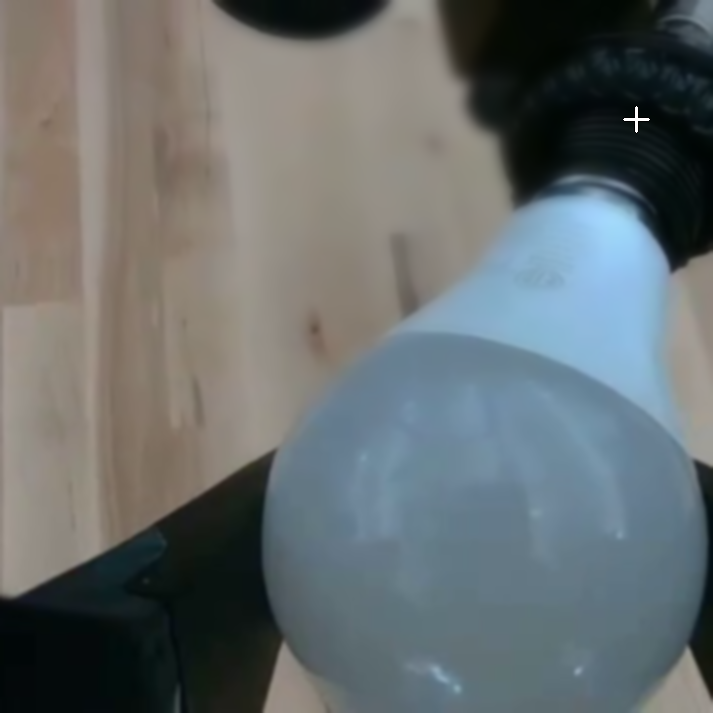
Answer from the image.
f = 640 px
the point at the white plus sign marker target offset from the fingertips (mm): right by 44; up by 56; forward by 75
